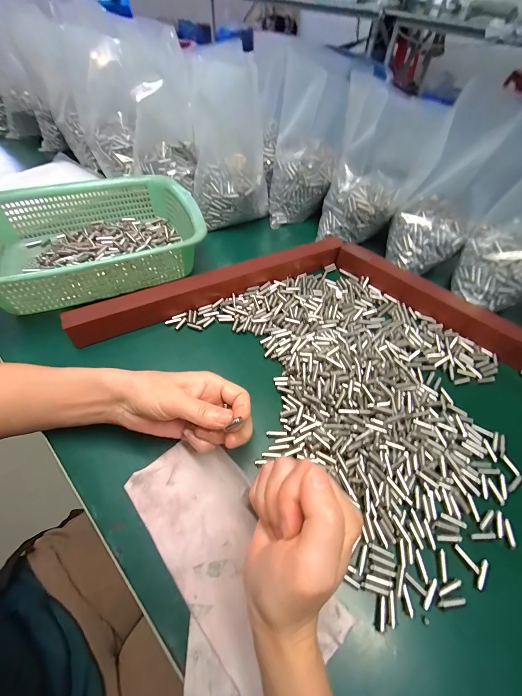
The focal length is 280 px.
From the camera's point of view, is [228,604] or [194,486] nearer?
[228,604]

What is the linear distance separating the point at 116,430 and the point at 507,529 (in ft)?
1.201

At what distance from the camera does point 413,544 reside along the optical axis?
0.233m

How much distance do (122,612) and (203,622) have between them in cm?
26.0

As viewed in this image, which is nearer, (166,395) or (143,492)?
(166,395)

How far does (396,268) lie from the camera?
408mm

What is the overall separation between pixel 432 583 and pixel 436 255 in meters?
0.391

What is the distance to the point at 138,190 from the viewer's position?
0.465 meters

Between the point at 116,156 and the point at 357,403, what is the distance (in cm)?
62.0

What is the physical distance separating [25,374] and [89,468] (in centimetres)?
10.4

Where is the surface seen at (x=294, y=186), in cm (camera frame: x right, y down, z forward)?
(5.8, -28.0, 48.3)

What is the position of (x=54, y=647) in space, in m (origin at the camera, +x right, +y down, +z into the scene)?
(-0.209, 0.303, 0.282)

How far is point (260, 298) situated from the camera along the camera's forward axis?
399mm

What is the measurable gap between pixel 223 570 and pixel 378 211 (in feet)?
1.589

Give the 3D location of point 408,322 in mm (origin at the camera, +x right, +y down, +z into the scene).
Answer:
(203, -36, 384)

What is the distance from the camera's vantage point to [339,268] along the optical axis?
0.448m

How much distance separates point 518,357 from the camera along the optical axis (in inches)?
13.45

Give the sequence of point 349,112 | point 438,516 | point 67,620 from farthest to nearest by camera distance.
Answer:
point 349,112, point 67,620, point 438,516

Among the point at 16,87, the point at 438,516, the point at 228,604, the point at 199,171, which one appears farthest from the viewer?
the point at 16,87

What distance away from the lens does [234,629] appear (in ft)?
0.655

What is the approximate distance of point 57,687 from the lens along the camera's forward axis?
25.2 cm

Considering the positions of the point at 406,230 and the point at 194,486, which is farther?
the point at 406,230

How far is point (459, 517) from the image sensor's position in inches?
9.61
